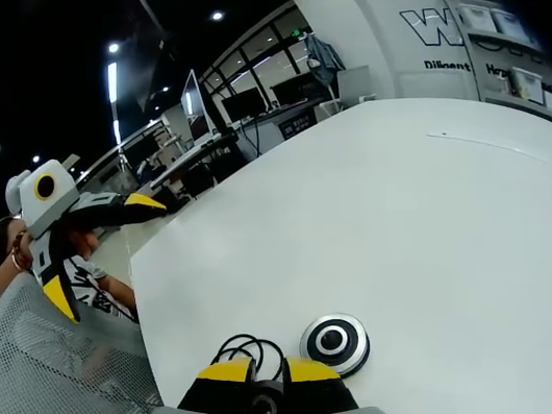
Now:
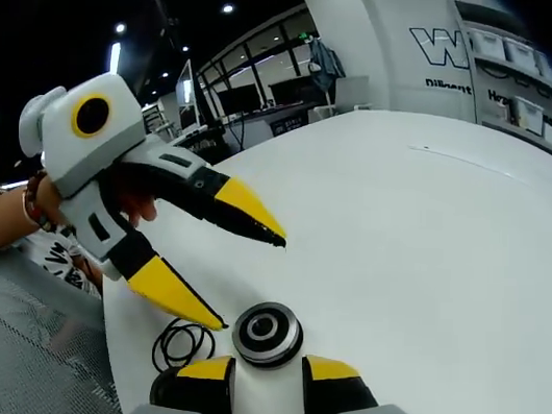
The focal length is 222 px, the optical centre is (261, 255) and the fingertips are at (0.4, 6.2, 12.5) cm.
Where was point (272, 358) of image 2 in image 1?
[344, 371]
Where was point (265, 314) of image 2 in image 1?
[332, 326]
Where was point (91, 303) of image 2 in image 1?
[123, 325]
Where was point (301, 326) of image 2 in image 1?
[368, 337]
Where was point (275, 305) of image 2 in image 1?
[340, 316]
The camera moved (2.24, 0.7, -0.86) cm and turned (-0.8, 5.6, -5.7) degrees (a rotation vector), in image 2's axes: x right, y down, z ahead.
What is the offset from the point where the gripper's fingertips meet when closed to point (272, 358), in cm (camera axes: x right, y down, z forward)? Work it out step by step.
In image 1: (344, 371)
Lens distortion: too large to triangulate
Depth ≈ 11.6 cm
Right of the camera ≈ 0.6 cm
Down from the camera ≈ 5.8 cm
From the fingertips = (right, down, depth) − fingertips = (0.6, 5.8, 11.6) − (0.4, 6.2, 12.5) = (0.2, -0.4, -0.9) cm
Would the fingertips close on that exact spot? yes
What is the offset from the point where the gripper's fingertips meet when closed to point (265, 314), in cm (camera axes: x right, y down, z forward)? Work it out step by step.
In image 1: (332, 326)
Lens distortion: too large to triangulate
Depth ≈ 13.4 cm
Right of the camera = (x − centre x) × depth ÷ focal length = (265 − 261) × 13.4 ÷ 222 = 0.2 cm
Down from the camera = (y − centre y) × depth ÷ focal length = (314 − 255) × 13.4 ÷ 222 = 3.6 cm
From the fingertips = (right, down, depth) − fingertips = (0.2, 3.6, 13.4) − (0.4, 6.2, 12.5) = (-0.2, -2.6, 0.9) cm
Would the fingertips close on that exact spot? no
